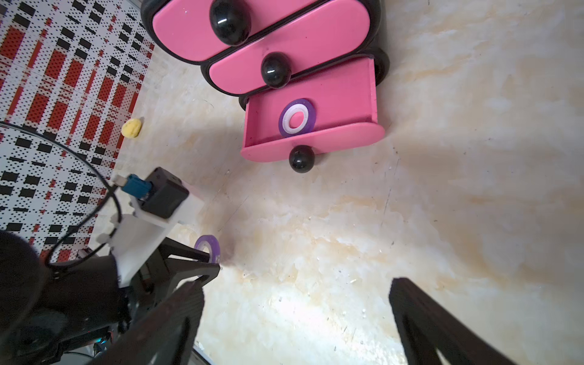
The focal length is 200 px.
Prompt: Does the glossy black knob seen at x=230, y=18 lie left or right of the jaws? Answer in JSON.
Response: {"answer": "left"}

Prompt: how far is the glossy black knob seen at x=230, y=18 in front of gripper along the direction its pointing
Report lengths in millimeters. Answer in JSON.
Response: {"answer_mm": 123}

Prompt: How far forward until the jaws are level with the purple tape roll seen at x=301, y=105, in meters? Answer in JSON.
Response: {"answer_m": 0.223}

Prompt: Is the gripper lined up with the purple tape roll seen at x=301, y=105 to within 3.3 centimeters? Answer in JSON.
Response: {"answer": false}

